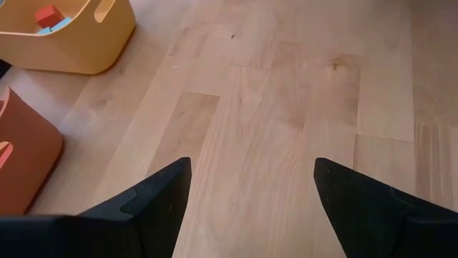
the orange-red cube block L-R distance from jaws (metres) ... 0.281 to the left
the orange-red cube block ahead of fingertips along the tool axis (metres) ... 0.280
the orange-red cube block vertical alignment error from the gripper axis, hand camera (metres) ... 0.101 up
